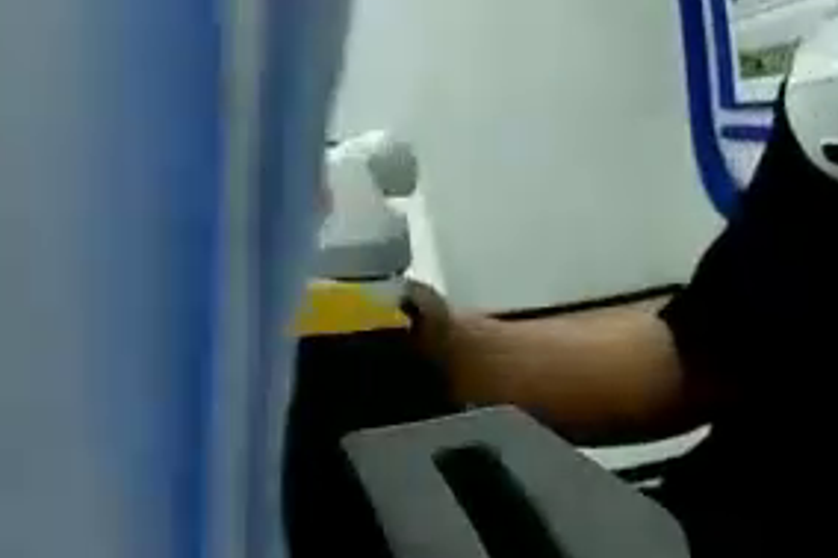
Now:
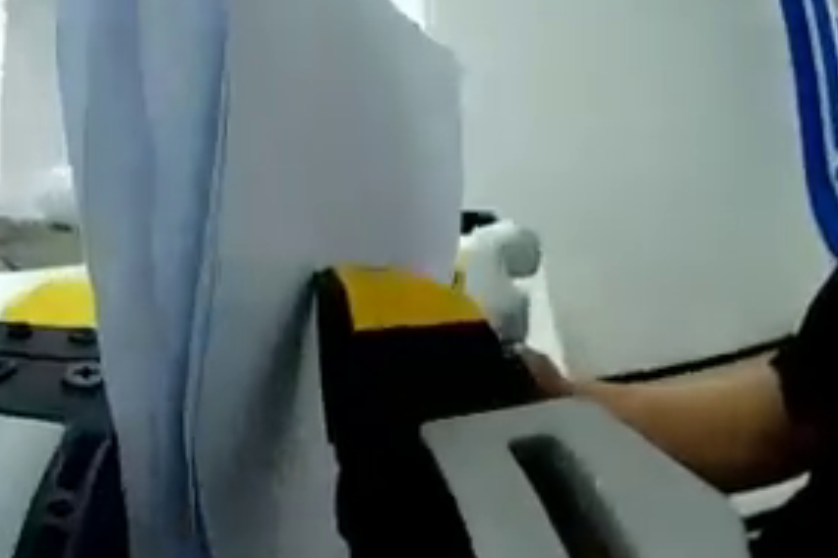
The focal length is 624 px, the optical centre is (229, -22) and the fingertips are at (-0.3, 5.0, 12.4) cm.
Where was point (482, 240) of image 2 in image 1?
[349, 153]
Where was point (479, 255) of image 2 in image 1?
[346, 170]
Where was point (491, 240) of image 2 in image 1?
[359, 153]
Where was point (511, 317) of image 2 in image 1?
[391, 243]
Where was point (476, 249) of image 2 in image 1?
[343, 163]
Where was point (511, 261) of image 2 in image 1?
[384, 179]
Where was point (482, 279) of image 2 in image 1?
[350, 196]
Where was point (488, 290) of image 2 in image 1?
[358, 208]
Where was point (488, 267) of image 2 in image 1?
[356, 184]
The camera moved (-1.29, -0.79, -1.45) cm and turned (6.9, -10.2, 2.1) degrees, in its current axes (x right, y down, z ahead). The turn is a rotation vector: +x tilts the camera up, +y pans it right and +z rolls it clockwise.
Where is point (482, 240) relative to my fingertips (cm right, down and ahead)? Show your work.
Match in image 1: (349, 153)
Lens distortion: too large to triangulate
Depth by eye ≈ 29.6 cm
Right of the camera ≈ 13.7 cm
Down from the camera ≈ 14.2 cm
From the fingertips = (right, down, depth) − fingertips = (13.7, 14.2, 29.6) − (-0.3, 5.0, 12.4) = (14.0, 9.2, 17.2) cm
If I closed now, would that point be between the fingertips? no
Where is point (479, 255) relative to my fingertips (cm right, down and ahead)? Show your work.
Match in image 1: (346, 170)
Lens distortion: too large to triangulate
Depth by eye ≈ 28.8 cm
Right of the camera ≈ 13.2 cm
Down from the camera ≈ 14.7 cm
From the fingertips = (right, down, depth) − fingertips = (13.2, 14.7, 28.8) − (-0.3, 5.0, 12.4) = (13.5, 9.7, 16.4) cm
If I closed now, would that point be between the fingertips? no
